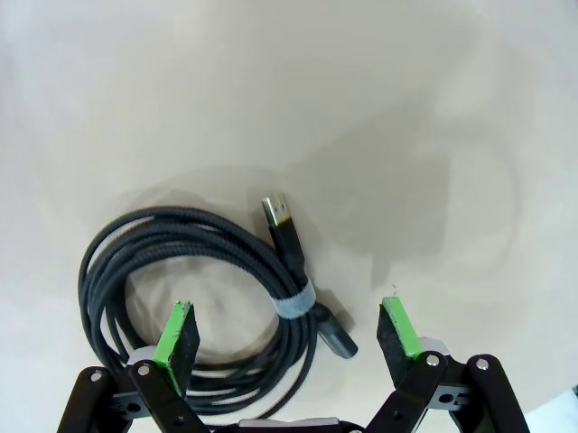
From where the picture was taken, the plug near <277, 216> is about 0.142 meters away.
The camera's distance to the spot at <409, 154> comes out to 0.143 meters.
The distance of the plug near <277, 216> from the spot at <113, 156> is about 0.084 meters.
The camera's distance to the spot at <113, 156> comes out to 0.139 meters.
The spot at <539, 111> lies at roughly 0.135 meters from the camera.
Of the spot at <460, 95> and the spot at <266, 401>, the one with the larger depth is the spot at <266, 401>.
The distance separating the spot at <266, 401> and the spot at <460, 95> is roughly 0.212 meters.
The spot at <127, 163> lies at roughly 0.141 meters from the camera.
